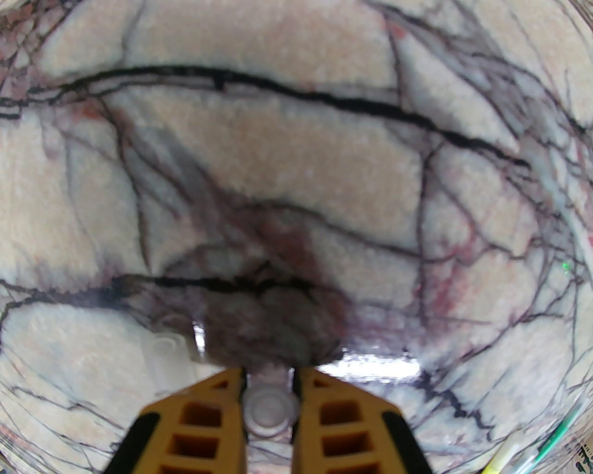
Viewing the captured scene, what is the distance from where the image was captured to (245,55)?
0.248 feet

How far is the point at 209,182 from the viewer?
0.084 meters

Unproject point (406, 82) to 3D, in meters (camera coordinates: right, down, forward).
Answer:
(0.040, -0.042, 0.075)

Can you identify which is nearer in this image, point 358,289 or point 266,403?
point 266,403

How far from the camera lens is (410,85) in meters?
0.075

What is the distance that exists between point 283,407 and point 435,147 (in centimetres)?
8.2

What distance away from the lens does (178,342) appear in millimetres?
96

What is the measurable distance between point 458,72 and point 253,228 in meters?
0.082

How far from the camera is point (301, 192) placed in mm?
84

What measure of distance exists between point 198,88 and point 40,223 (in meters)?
0.075

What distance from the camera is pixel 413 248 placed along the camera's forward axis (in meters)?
0.087

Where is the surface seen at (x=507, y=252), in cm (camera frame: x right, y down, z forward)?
(8.7, 0.9, 8.6)

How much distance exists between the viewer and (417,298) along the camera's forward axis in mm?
90

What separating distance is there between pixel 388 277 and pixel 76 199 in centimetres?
10.3

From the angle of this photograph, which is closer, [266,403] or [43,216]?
[266,403]

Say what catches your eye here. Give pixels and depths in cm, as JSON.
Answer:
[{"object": "small pale pen cap", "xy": [271, 409], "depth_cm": 6.4}]

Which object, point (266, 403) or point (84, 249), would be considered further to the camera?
point (84, 249)

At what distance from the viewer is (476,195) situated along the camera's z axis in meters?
0.082
